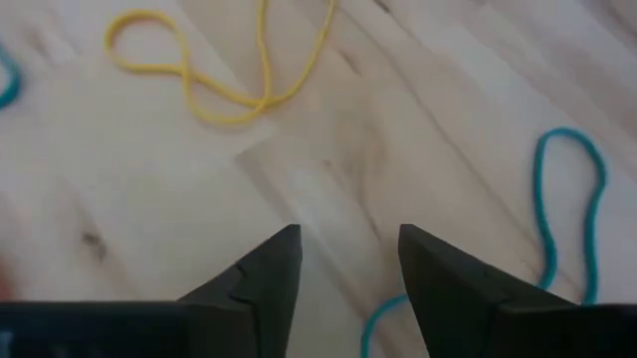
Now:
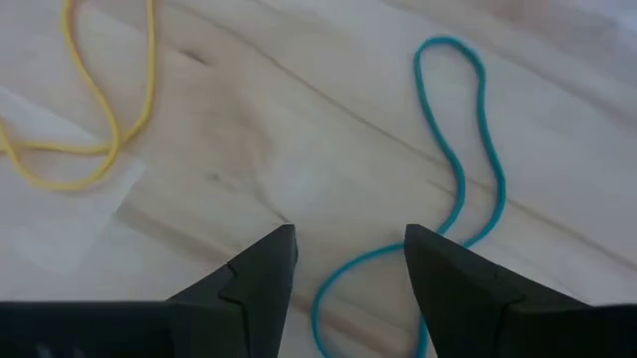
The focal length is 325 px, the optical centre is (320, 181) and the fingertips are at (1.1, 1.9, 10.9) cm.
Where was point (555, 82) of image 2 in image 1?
out of view
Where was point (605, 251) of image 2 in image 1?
out of view
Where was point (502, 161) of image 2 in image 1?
[598, 264]
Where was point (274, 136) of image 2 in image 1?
[390, 152]
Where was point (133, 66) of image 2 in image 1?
[299, 50]
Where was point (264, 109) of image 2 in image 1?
[389, 127]
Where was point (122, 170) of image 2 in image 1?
[256, 126]
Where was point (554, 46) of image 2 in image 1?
out of view
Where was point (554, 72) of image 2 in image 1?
out of view
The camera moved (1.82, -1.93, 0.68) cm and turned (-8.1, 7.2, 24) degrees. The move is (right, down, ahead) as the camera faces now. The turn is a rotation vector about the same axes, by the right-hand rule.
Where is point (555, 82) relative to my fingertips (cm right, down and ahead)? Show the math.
Match in image 1: out of view, so can't triangulate
Depth ≈ 14.0 cm
Right of the camera ≈ 10.3 cm
Down from the camera ≈ -4.3 cm
Offset = (right, down, depth) - fingertips = (10.3, -4.3, 14.0) - (1.1, 1.9, 10.9) = (9.2, -6.2, 3.1) cm
Would closing now pinch that exact spot? no
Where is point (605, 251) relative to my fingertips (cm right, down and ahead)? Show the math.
Match in image 1: out of view, so can't triangulate
Depth ≈ 12.4 cm
Right of the camera = (x - centre x) * depth / focal length = (605 - 320) * 12.4 / 325 = 10.9 cm
Down from the camera = (y - centre y) * depth / focal length = (251 - 181) * 12.4 / 325 = 2.7 cm
Offset = (right, down, depth) - fingertips = (10.9, 2.7, 12.4) - (1.1, 1.9, 10.9) = (9.8, 0.8, 1.5) cm
Would closing now pinch that exact spot? no
